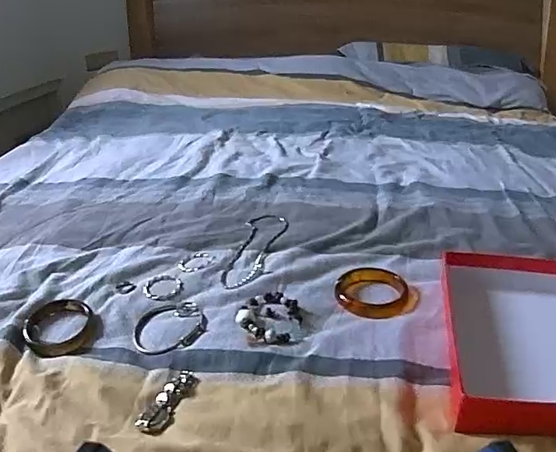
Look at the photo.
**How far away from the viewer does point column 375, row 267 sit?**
Estimated at 521mm.

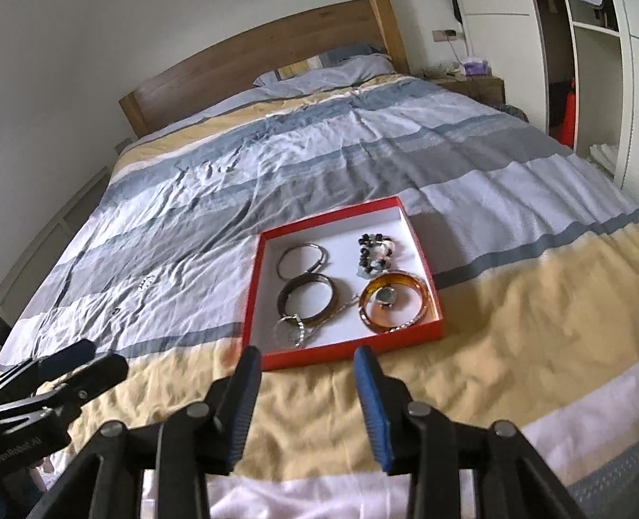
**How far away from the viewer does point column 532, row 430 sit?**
Estimated at 169mm.

